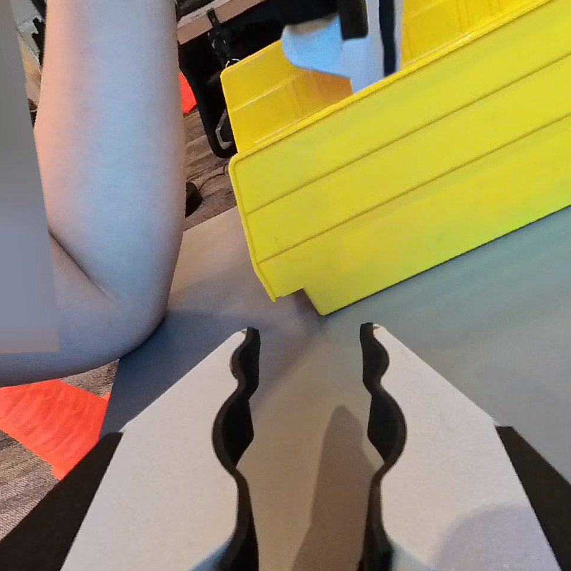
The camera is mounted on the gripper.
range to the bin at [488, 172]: 24 cm
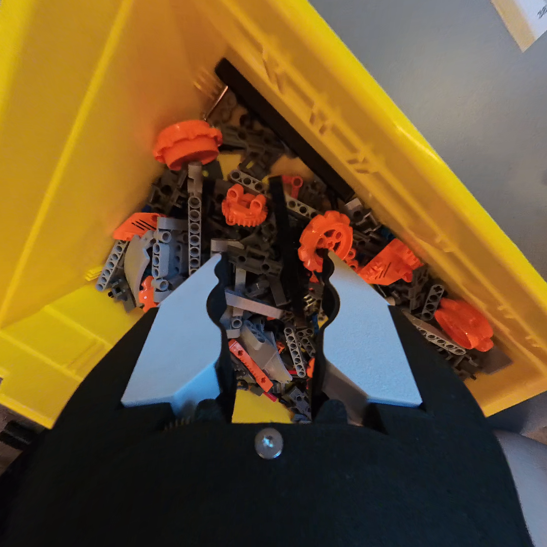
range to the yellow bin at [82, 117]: 9 cm
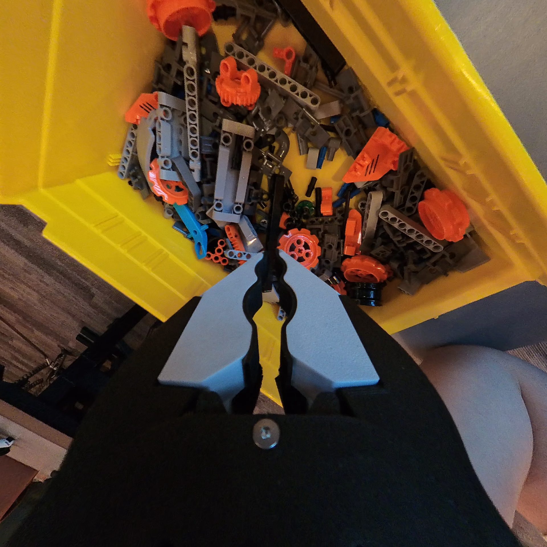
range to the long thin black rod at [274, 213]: 19 cm
